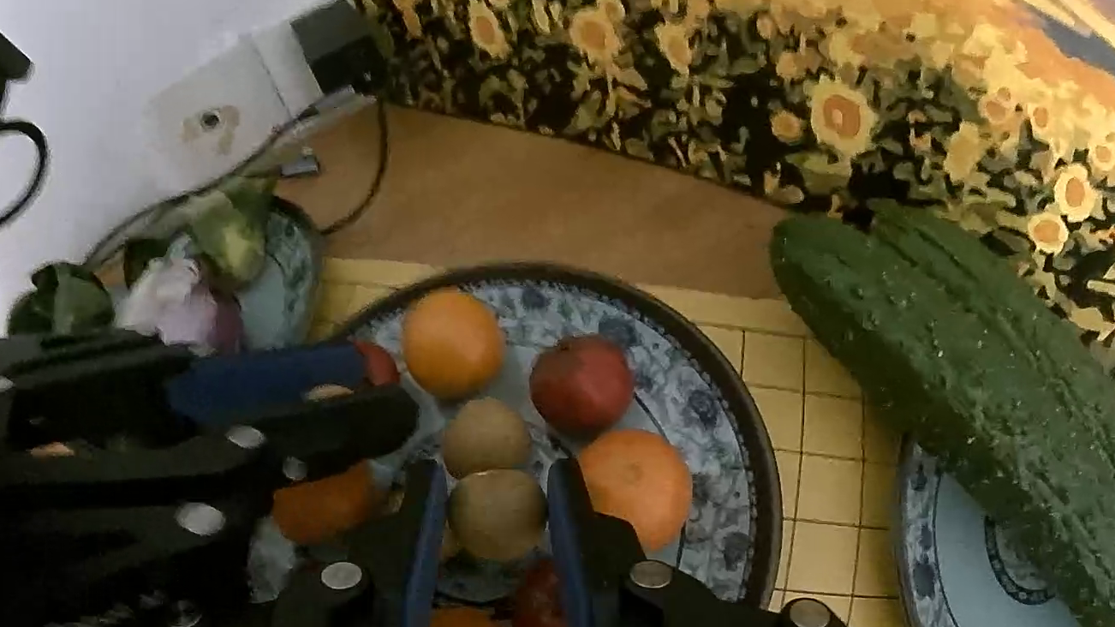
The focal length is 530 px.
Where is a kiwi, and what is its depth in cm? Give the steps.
Position in the image: (486, 435)
Edge pixels: (441, 443), (527, 428)
Apparent size = √((527 − 441)² + (443 − 428)²) = 87 px
True size ≈ 2.6 cm
Depth = focal length × true size ÷ apparent size = 530 × 2.6 ÷ 87 = 15.8 cm
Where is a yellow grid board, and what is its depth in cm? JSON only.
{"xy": [838, 462], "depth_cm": 14.4}
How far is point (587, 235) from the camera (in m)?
0.228
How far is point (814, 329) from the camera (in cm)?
13.9
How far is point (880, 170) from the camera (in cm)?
16.1
